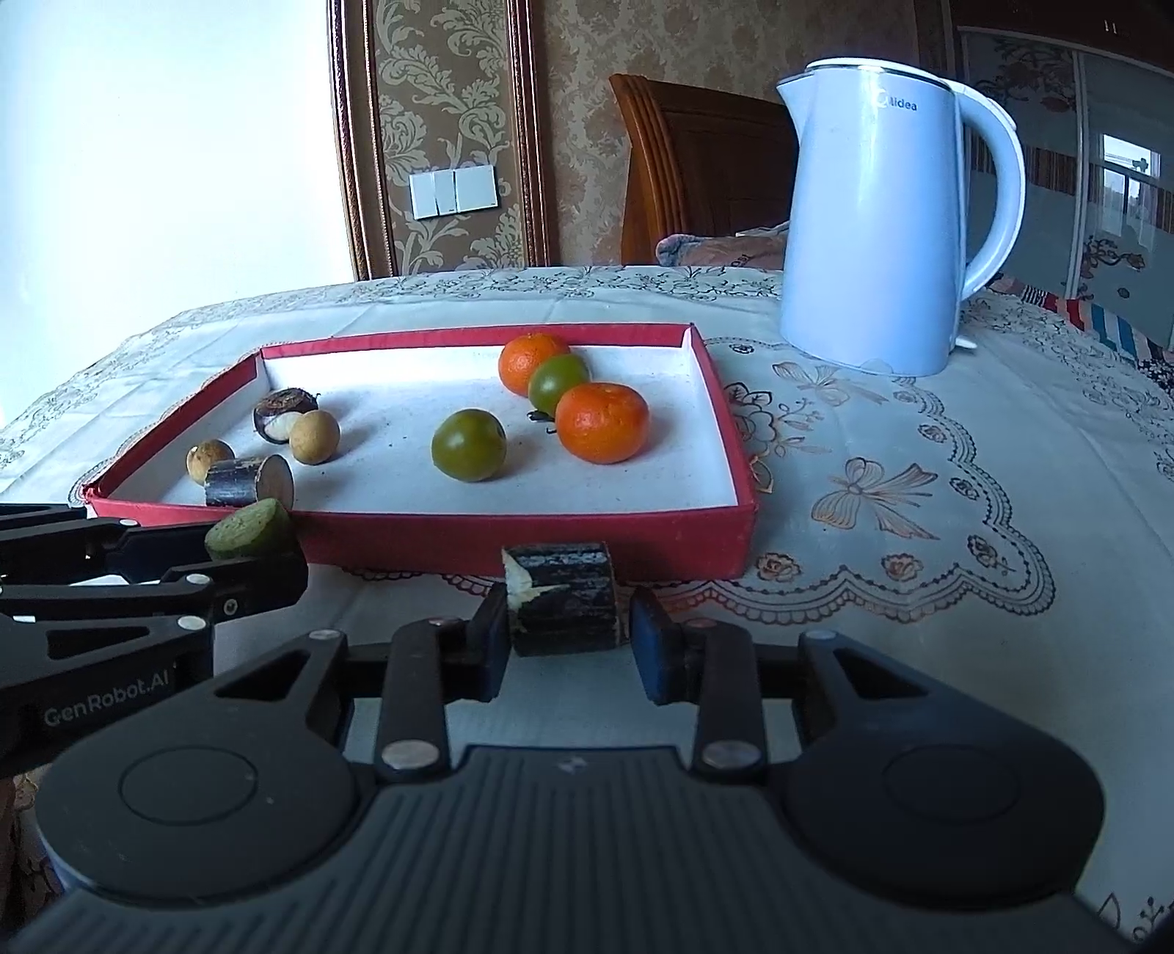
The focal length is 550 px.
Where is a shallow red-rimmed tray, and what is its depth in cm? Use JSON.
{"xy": [413, 518], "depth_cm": 18.3}
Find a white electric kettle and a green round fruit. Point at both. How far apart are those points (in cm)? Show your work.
White electric kettle: at (878, 276), depth ≈ 32.5 cm
Green round fruit: at (470, 439), depth ≈ 23.8 cm
Difference across the image ≈ 28.8 cm
Depth difference = 32.5 - 23.8 = 8.7 cm
Straight-line distance = sqrt(difference across the image^2 + depth difference^2) = sqrt(28.8^2 + 8.7^2) = 30.1 cm
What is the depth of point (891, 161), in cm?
28.4
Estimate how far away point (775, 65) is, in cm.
129.0
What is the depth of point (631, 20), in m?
1.007
